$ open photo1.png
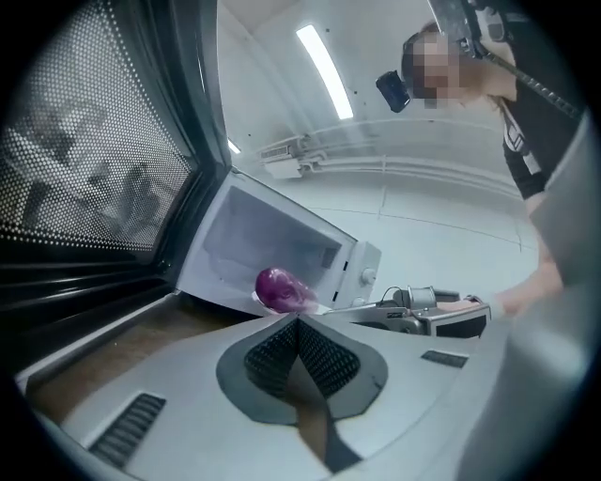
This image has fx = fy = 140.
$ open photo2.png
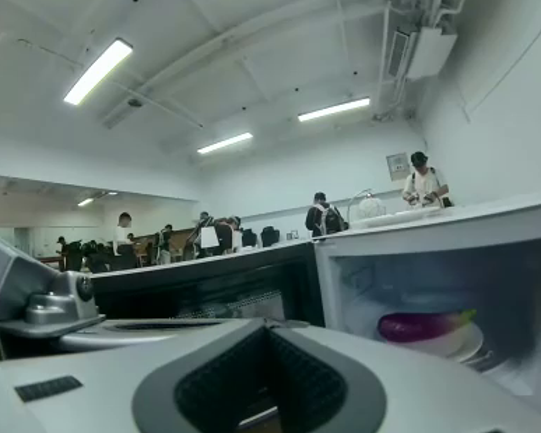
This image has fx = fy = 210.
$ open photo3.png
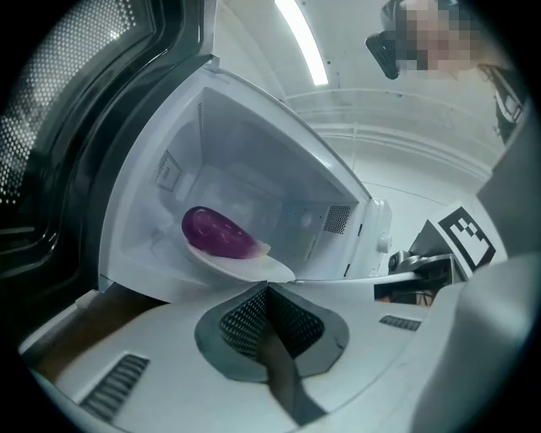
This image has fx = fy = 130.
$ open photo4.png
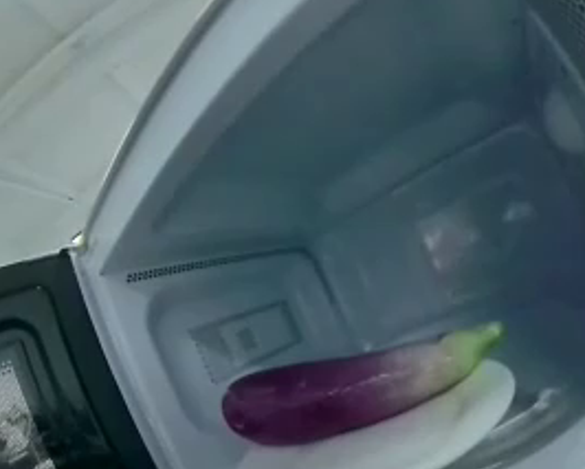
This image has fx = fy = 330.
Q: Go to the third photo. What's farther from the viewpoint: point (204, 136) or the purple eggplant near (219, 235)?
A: point (204, 136)
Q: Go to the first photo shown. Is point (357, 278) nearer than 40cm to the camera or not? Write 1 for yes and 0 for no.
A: 1
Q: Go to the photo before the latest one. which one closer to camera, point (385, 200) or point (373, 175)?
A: point (385, 200)
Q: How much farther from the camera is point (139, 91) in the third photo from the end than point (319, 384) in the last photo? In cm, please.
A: 250.3cm
